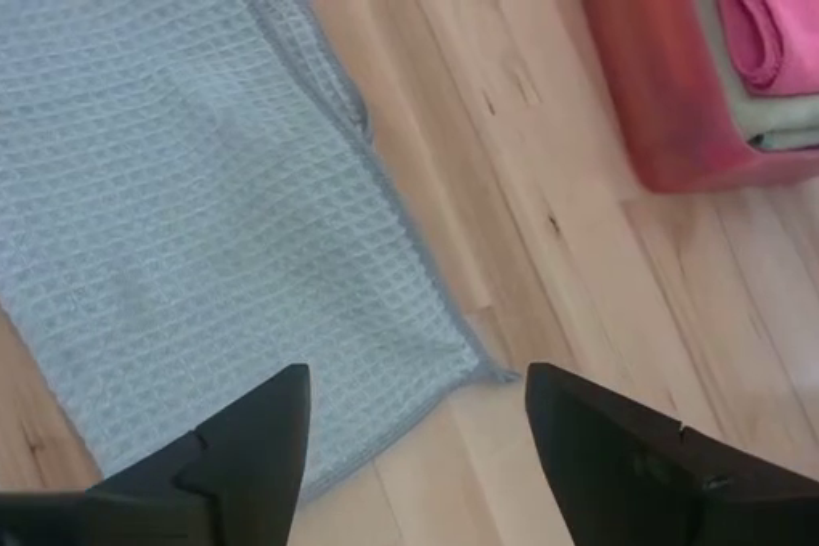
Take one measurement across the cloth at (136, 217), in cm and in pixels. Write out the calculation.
True span: about 17.8 cm
Opposite edges: (0, 300), (340, 96)
Span in pixels = sqrt((340 - 0)^2 + (300 - 96)^2) = 397 px
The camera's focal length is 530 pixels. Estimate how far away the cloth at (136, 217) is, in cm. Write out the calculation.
Distance from the camera = focal length * true span / span in pixels = 530 * 17.8 / 397 = 23.8 cm
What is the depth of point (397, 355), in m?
0.245
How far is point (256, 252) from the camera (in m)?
0.235
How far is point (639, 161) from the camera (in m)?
0.322
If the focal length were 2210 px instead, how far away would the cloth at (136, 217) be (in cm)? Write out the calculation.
Distance from the camera = focal length * true span / span in pixels = 2210 * 17.8 / 397 = 99.1 cm
